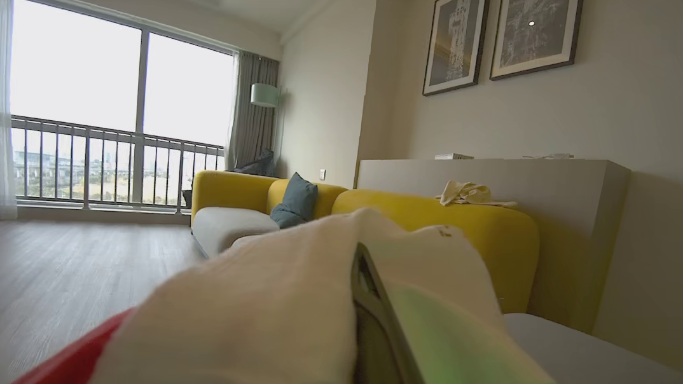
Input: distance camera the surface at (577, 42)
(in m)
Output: ~1.401 metres
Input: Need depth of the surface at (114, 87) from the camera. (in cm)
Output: ~308.9 centimetres
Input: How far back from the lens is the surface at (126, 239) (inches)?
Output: ~99.3 inches
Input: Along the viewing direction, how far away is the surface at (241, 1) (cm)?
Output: ~303.7 centimetres
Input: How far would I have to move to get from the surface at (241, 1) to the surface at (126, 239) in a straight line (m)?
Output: ~2.397 metres
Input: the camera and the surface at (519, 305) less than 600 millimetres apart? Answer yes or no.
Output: no
